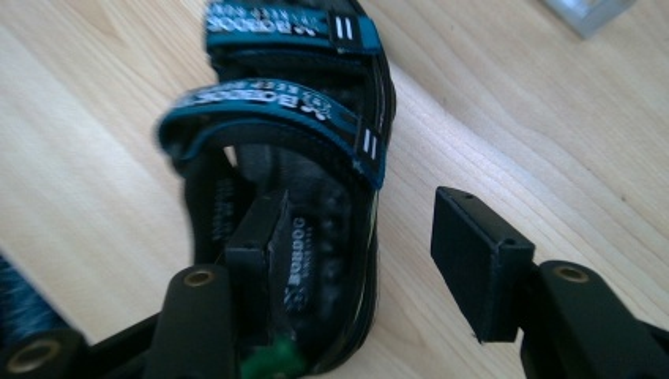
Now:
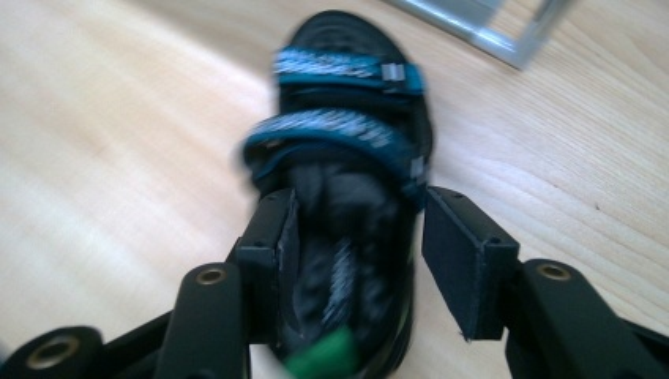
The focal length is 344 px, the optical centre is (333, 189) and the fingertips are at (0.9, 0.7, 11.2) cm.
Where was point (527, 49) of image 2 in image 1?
[598, 16]
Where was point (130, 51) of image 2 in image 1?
out of view
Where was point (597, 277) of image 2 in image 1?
[605, 266]
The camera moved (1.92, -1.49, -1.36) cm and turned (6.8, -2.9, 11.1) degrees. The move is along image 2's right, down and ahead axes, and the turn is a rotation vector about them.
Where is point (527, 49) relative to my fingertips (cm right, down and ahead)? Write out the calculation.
Same point in image 1: (598, 16)
Lens distortion: small
With the camera's turn undone = (598, 16) rotated by (-6.8, 2.9, -11.1) degrees = (576, 12)
Shift in x = 576 - 527 = 49 px
Pixels from centre = 576 - 333 = 243 px
Depth = (focal length * move right - pixels from centre * move ahead) / shift = (344 * 1.92 - 243 * (-1.36)) / 49 = (660.48 - (-330.48)) / 49 = 990.96 / 49 = 20.2 cm
Right of the camera = (x - centre x) * depth / focal length = (527 - 333) * 20.2 / 344 = 11.4 cm
Down from the camera = (y - centre y) * depth / focal length = (49 - 189) * 20.2 / 344 = -8.2 cm
Offset = (right, down, depth) - fingertips = (11.4, -8.2, 20.2) - (0.9, 0.7, 11.2) = (10.5, -8.9, 9.0) cm
Between the fingers? no
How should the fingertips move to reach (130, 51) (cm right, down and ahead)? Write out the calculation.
Same point in image 1: out of view, so can't triangulate
Depth by eye: about 22.6 cm
Right of the camera: about -13.5 cm
Down from the camera: about -9.2 cm
Offset = (right, down, depth) - fingertips = (-13.5, -9.2, 22.6) - (0.9, 0.7, 11.2) = (-14.4, -9.9, 11.4) cm
Between the fingers? no
